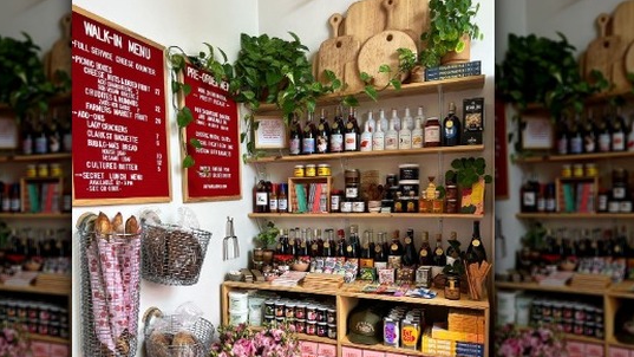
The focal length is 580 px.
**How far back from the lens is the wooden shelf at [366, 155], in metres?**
roughly 3.568 m

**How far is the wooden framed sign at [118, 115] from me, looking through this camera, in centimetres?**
roughly 264.9 cm

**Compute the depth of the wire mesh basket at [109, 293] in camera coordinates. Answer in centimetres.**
roughly 242.0 cm

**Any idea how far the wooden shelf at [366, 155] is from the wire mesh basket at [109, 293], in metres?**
roughly 1.835 m

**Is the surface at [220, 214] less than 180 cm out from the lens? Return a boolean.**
false

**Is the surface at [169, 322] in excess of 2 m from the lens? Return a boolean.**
true

